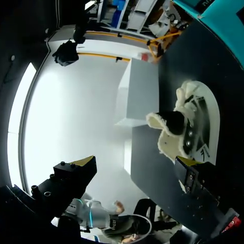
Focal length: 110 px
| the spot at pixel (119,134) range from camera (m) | 1.66 |
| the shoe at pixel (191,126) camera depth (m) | 0.16 |
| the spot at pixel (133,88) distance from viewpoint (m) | 0.42 |
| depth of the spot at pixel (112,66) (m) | 1.83 |
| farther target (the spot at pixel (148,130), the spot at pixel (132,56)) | spot at pixel (132,56) |
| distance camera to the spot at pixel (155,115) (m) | 0.18 |
